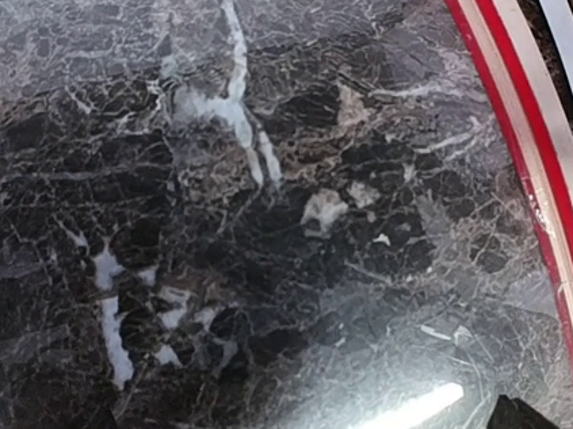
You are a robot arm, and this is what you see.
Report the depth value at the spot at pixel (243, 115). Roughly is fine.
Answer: 5in
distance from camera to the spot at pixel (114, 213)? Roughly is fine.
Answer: 5in
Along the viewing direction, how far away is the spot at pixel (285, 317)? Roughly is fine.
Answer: 5in
